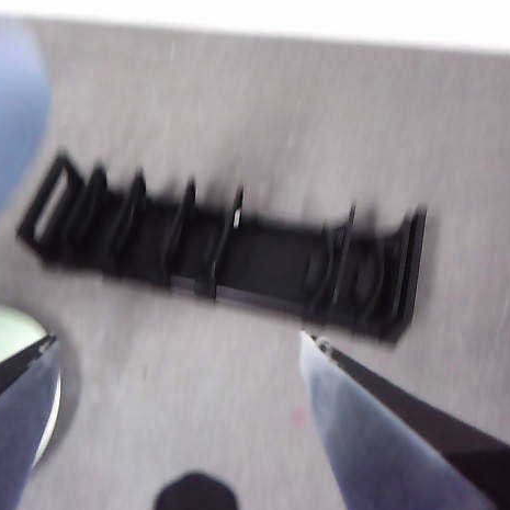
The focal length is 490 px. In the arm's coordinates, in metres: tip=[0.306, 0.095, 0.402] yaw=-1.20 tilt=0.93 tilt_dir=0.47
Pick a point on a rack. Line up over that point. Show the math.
Rack: at (226, 253)
Where the gripper would land: (244, 507)
Offset right in the picture ≈ -0.005 m
Offset up in the picture ≈ 0.252 m
Picture right, in the arm's axes = (cos(yaw), sin(yaw)) = (cos(-1.20), sin(-1.20)) = (0.362, -0.932)
Picture up, in the arm's axes = (-sin(yaw), cos(yaw)) = (0.932, 0.362)
Move = offset right · picture right + offset up · picture up = -0.005 · (0.362, -0.932) + 0.252 · (0.932, 0.362) = (0.233, 0.096) m
Goal = tip + move = (0.306, 0.095) + (0.233, 0.096) = (0.539, 0.191) m
Distance to move = √(0.233² + 0.096²) = 0.252 m
Lined up before the move (within 0.02 m)? 0.252 ≥ 0.02, so no
